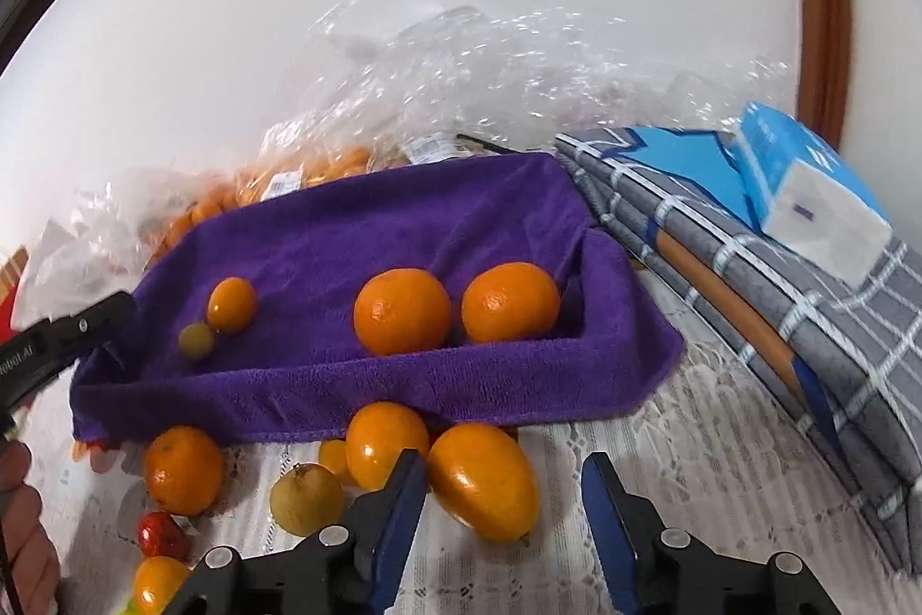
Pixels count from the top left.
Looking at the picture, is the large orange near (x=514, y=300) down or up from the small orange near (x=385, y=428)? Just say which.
up

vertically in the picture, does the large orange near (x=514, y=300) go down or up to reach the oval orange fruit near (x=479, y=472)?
down

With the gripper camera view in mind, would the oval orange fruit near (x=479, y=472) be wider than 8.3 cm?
no

